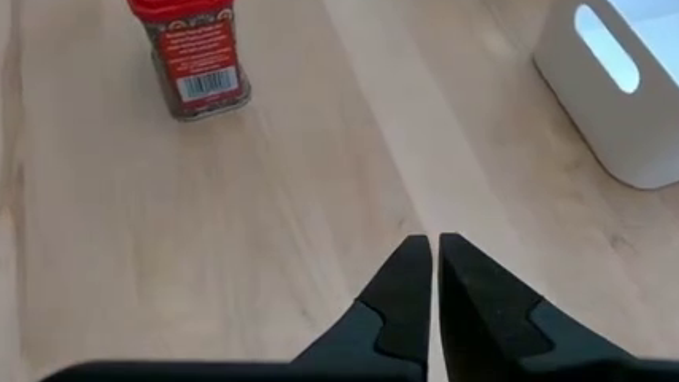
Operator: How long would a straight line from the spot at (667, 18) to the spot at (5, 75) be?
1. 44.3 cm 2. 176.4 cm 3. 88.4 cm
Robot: 1
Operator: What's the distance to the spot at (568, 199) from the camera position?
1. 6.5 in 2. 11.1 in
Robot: 2
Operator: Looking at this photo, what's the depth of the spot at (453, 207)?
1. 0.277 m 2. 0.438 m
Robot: 1
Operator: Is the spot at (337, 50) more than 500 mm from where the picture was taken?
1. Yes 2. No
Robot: 2
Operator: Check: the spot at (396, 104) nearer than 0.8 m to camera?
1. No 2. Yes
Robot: 2
